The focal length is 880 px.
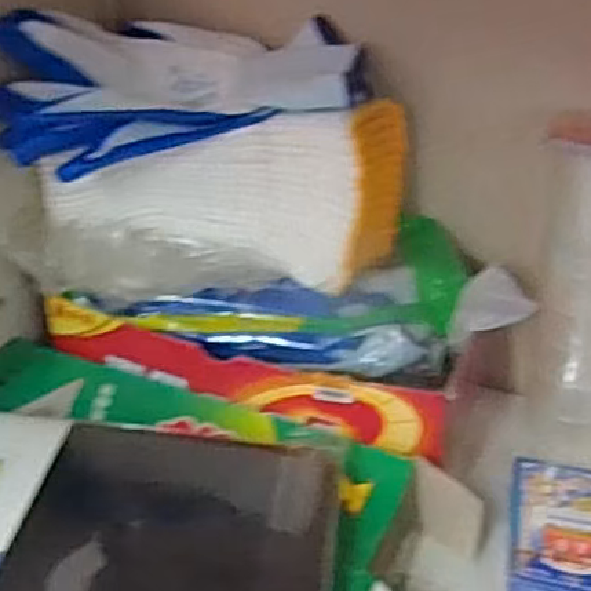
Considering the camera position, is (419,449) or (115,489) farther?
(115,489)

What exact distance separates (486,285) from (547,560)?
14.8cm

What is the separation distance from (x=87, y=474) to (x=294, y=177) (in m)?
0.213

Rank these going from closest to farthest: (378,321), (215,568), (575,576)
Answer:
(575,576), (378,321), (215,568)

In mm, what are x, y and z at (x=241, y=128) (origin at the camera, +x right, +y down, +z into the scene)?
(-29, -91, 472)

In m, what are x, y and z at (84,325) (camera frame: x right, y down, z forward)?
(-0.126, 0.018, 0.522)

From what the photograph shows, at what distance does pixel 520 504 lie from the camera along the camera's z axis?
0.487 m

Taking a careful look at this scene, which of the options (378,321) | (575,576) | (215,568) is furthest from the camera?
(215,568)

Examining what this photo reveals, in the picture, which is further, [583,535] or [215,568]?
[215,568]

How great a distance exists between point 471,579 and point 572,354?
0.148 metres

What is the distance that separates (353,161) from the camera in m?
0.458

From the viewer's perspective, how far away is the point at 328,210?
0.481 metres

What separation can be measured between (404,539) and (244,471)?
0.398 ft

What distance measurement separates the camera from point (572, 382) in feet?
1.764

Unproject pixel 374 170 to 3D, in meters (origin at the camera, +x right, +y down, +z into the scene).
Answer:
(0.043, -0.069, 0.482)

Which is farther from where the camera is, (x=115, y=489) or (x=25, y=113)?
(x=115, y=489)

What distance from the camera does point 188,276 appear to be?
48.0 cm

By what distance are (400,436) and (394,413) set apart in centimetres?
1.7

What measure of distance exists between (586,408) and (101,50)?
1.183 ft

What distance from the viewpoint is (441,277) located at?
503mm

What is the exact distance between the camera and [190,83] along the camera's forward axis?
0.506 m

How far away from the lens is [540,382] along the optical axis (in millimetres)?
547

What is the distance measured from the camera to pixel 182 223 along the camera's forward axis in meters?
0.516
